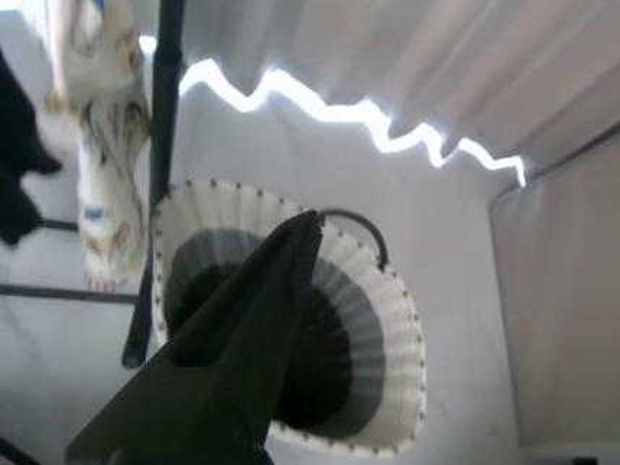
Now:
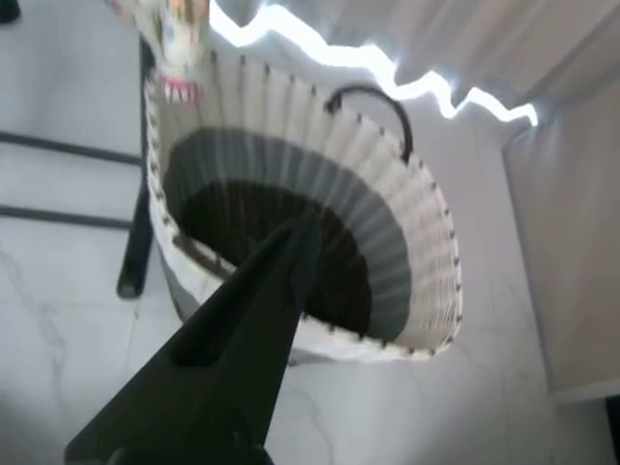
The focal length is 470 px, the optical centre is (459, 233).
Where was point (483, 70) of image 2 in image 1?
[472, 124]
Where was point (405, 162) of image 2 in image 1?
[381, 270]
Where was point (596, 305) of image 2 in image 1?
[565, 369]
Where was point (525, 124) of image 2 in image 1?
[512, 182]
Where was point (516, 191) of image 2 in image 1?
[500, 246]
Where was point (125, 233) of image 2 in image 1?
[128, 309]
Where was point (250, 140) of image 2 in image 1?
[245, 238]
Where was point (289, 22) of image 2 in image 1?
[290, 84]
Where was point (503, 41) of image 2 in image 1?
[493, 106]
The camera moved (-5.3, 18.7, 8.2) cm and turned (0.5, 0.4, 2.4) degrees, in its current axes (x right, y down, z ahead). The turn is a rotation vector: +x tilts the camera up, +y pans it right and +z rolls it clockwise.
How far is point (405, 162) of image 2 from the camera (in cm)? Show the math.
Match in image 1: (381, 270)
Lens distortion: small
With the camera's turn undone = (381, 270) rotated by (-0.5, -0.4, -2.4) degrees = (379, 277)
Parallax in y = 277 - 162 = 115 px
Pixels from centre = 277 - 233 = 44 px
Depth = (focal length * move down - pixels from centre * move ahead) / parallax = (470 * 18.7 - 44 * 8.2) / 115 = (8789 - 360.8) / 115 = 8428.2 / 115 = 73.3 cm
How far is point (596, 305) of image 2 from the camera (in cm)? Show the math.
Match in image 1: (565, 369)
Lens distortion: small
With the camera's turn undone = (565, 369) rotated by (-0.5, -0.4, -2.4) degrees = (568, 369)
Parallax in y = 369 - 305 = 64 px
Pixels from centre = 369 - 233 = 136 px
Depth = (focal length * move down - pixels from centre * move ahead) / parallax = (470 * 18.7 - 136 * 8.2) / 64 = (8789 - 1115.2) / 64 = 7673.8 / 64 = 119.9 cm
